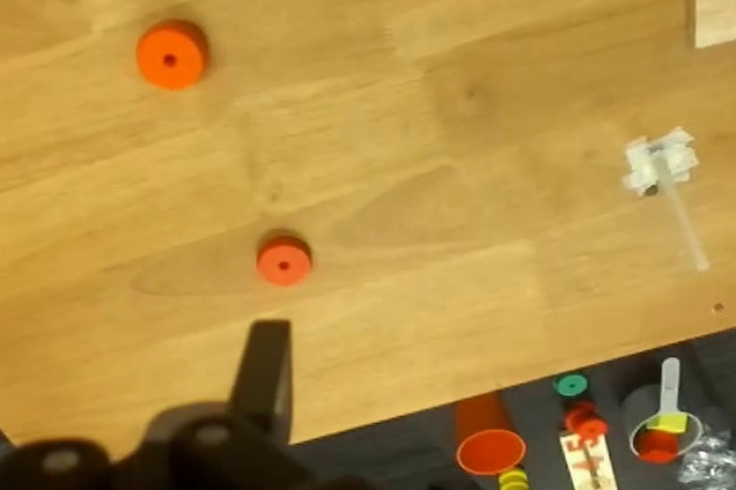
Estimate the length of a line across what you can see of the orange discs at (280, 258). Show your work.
Real size ≈ 3.8 cm
Edge pixels: (256, 258), (313, 258)
Apparent size = 313 - 256 = 57 px
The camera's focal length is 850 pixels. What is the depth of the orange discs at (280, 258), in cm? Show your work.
Depth = focal length * real size / apparent size = 850 * 3.8 / 57 = 56.7 cm
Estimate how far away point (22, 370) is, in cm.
62.9
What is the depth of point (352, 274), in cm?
59.8
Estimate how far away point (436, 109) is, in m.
0.52
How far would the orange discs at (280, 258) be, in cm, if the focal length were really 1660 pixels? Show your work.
Depth = focal length * real size / apparent size = 1660 * 3.8 / 57 = 110.7 cm
